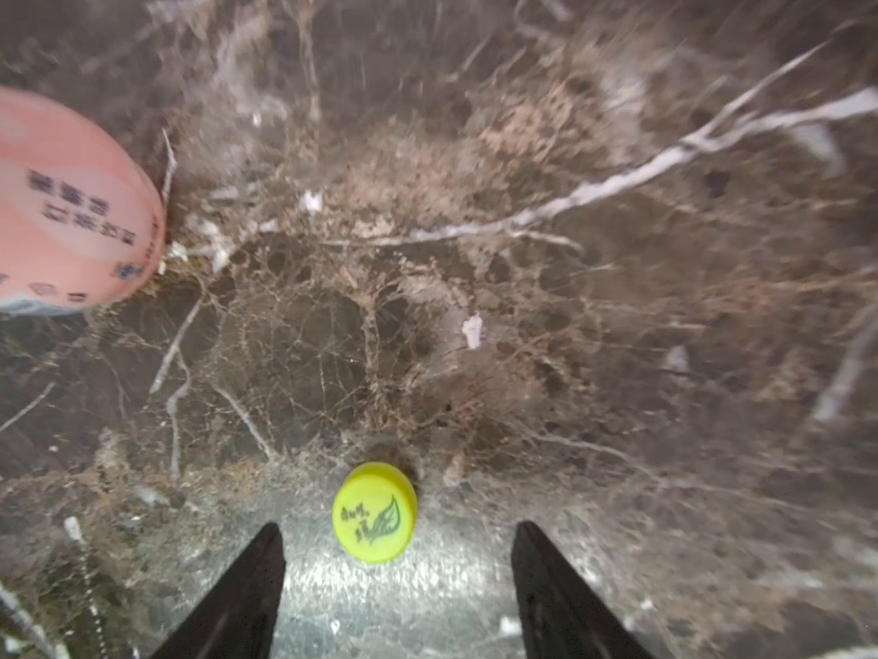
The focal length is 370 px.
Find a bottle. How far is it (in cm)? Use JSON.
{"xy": [18, 211], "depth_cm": 10.0}
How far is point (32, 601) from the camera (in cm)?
16.8
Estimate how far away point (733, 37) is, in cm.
12.2
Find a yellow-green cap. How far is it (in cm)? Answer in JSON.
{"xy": [376, 504], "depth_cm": 13.1}
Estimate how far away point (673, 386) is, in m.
0.126
